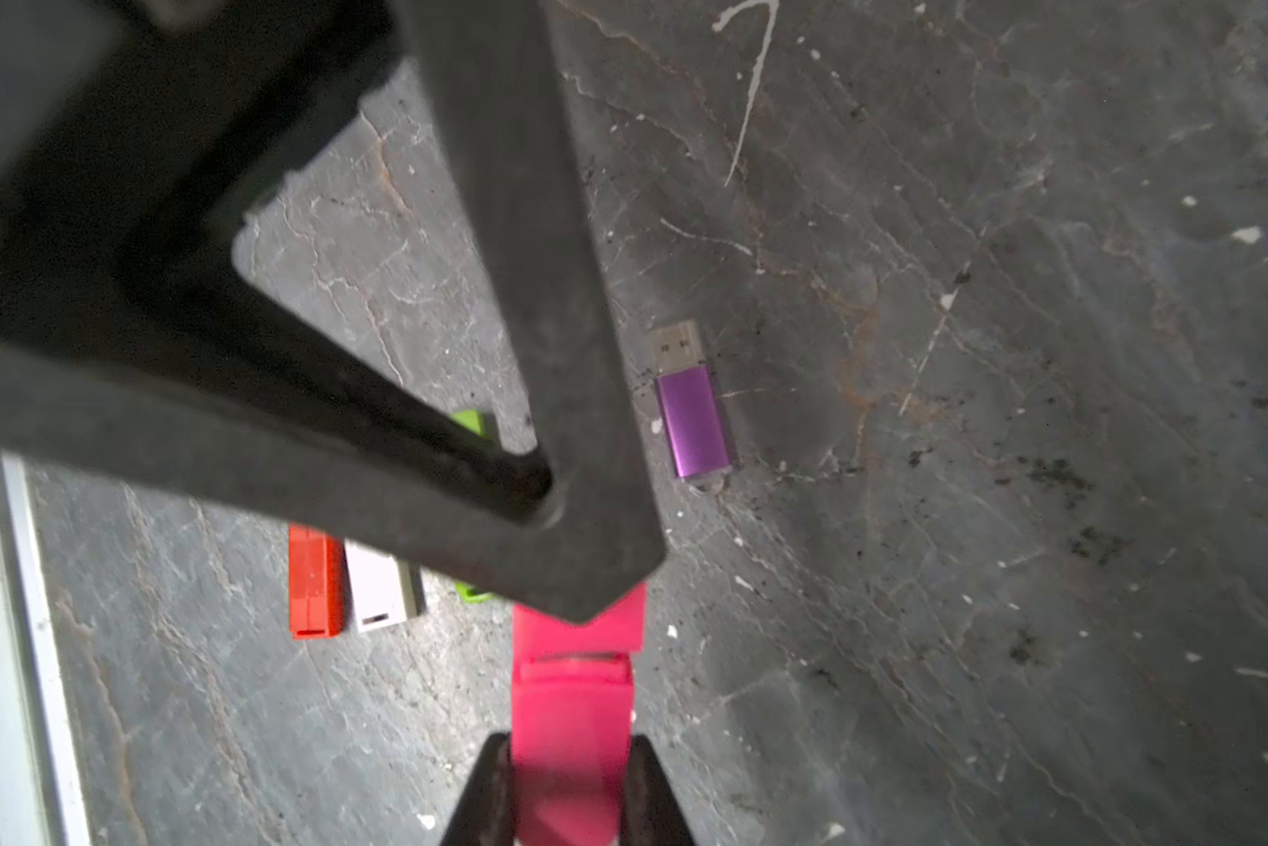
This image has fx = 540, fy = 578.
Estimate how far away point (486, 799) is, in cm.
8.0
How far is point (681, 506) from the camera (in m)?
0.17
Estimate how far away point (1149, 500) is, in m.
0.15
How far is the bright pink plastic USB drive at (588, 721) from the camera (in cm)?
8.5
